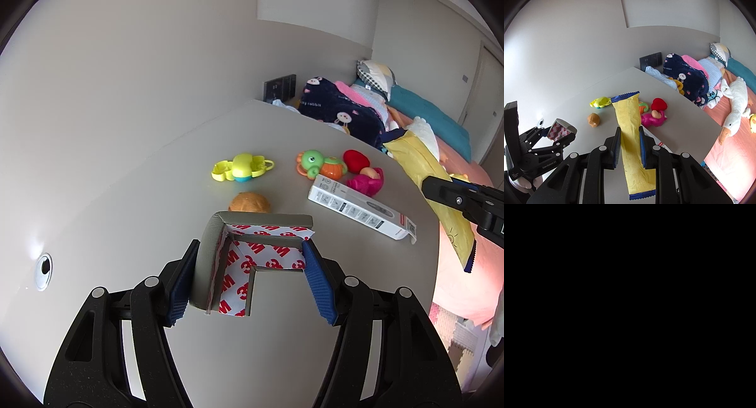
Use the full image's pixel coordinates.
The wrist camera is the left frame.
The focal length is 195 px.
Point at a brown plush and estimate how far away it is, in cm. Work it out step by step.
Pixel: (249, 203)
Edge pixels: (231, 201), (269, 203)
Size in pixels = sqrt((269 - 231)**2 + (203 - 201)**2) = 38 px
Physical size ~ 4.3 cm
Depth = focal length * physical size / size in pixels = 195 * 4.3 / 38 = 22.1 cm
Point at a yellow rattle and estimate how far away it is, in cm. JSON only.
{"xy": [241, 166], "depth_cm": 23.9}
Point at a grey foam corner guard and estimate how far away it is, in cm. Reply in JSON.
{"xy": [217, 254], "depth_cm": 9.6}
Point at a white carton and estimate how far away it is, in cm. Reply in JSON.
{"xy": [359, 210], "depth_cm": 21.6}
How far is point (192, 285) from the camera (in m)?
0.083
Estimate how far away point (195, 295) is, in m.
0.080
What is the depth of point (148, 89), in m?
0.236
